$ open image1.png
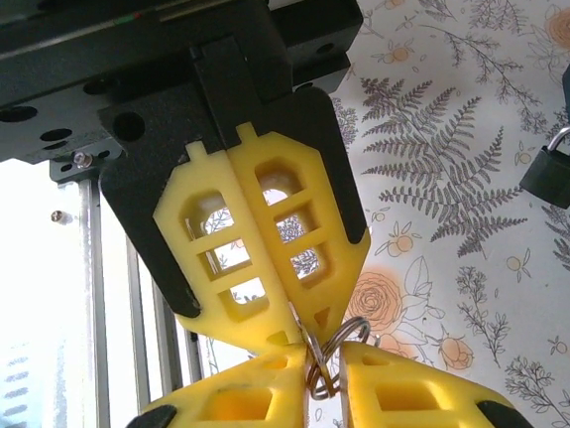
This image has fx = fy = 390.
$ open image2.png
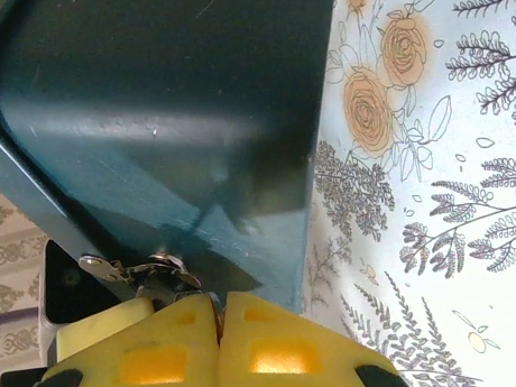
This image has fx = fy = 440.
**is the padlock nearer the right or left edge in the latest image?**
left

